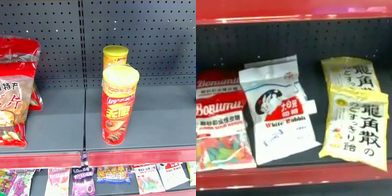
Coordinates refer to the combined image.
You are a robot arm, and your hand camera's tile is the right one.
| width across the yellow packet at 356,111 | 5.0 in. |
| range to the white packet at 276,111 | 24.0 in. |
